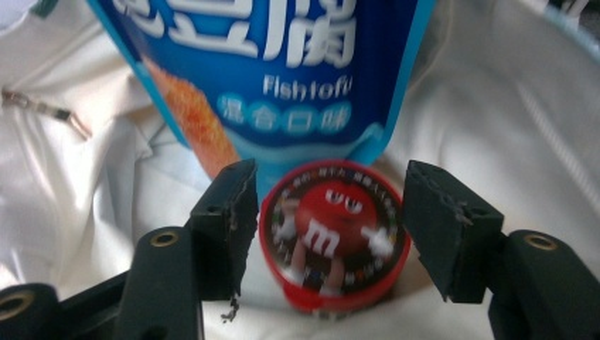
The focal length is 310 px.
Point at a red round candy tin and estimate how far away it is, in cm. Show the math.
Pixel: (336, 240)
Edge pixels: (316, 163), (351, 309)
Apparent size = sqrt((351 - 316)^2 + (309 - 163)^2) = 150 px
Real size: about 6.4 cm
Distance from the camera = focal length * real size / apparent size = 310 * 6.4 / 150 = 13.2 cm
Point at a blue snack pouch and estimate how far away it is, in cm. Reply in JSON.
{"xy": [273, 77], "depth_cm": 11.8}
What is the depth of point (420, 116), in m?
0.166
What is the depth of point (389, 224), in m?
0.127
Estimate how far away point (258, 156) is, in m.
0.150
